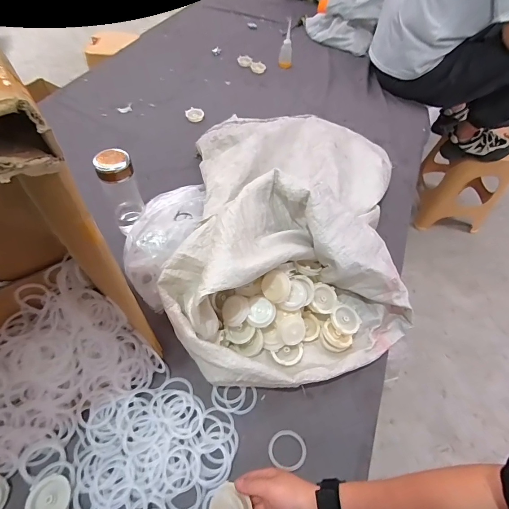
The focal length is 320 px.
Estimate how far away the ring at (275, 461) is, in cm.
51.8
